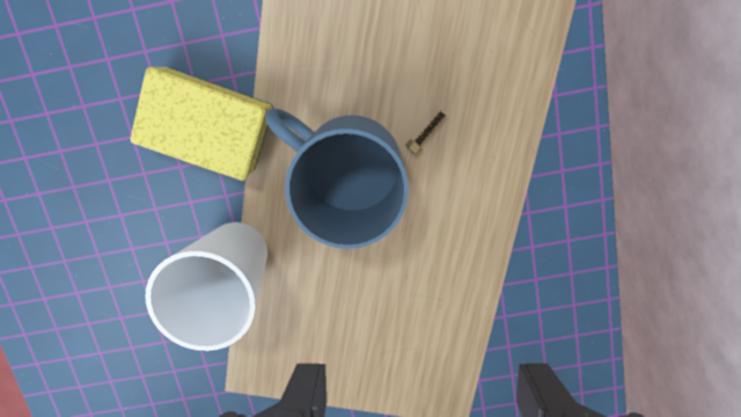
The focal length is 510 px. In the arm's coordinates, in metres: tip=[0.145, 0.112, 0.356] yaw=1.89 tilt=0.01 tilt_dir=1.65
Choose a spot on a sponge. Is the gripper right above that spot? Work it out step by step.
Sponge: pixel (200, 122)
Spot straight below the gripper: (391, 176)
Error right in the image ≈ -0.152 m
Error up in the image ≈ 0.053 m
Image right, in the arm's axes = (cos(yaw), sin(yaw)) = (cos(1.89), sin(1.89)) = (-0.314, 0.949)
Image up, in the arm's axes = (-sin(yaw), cos(yaw)) = (-0.949, -0.314)
Move = error right * image right + error up * image up = -0.152 * (-0.314, 0.949) + 0.053 * (-0.949, -0.314) = (-0.003, -0.161) m
Goal = tip + move = (0.145, 0.112) + (-0.003, -0.161) = (0.142, -0.049) m
Distance to move = sqrt((-0.003)^2 + (-0.161)^2) = 0.161 m
Lined up (within 0.02 m)? 0.161 >= 0.02, so no
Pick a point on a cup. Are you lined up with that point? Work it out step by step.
Cup: pixel (208, 287)
Spot straight below the gripper: (391, 176)
Error right in the image ≈ -0.162 m
Error up in the image ≈ -0.092 m
Image right, in the arm's axes = (cos(yaw), sin(yaw)) = (cos(1.89), sin(1.89)) = (-0.314, 0.949)
Image up, in the arm's axes = (-sin(yaw), cos(yaw)) = (-0.949, -0.314)
Move = error right * image right + error up * image up = -0.162 * (-0.314, 0.949) + (-0.092) * (-0.949, -0.314) = (0.138, -0.125) m
Goal = tip + move = (0.145, 0.112) + (0.138, -0.125) = (0.283, -0.013) m
Distance to move = sqrt(0.138^2 + (-0.125)^2) = 0.186 m
Lined up (within 0.02 m)? 0.186 >= 0.02, so no
